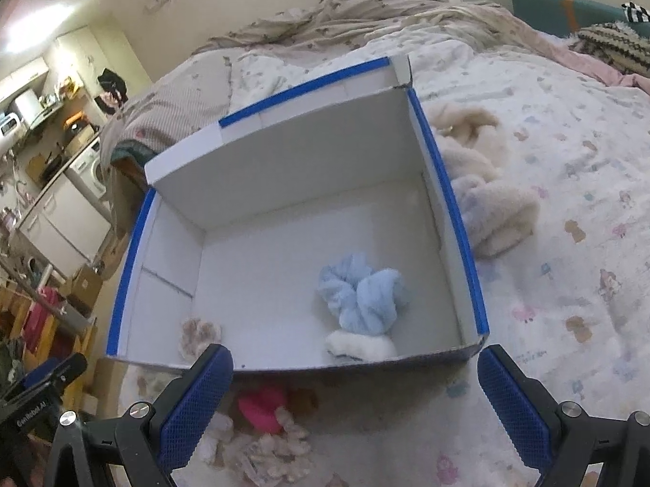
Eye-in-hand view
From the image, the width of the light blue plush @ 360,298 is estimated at 7.0 centimetres.
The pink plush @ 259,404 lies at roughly 22.2 centimetres from the camera.
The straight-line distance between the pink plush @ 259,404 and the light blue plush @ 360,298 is 12.7 centimetres.
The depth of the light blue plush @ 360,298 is 24.0 centimetres.
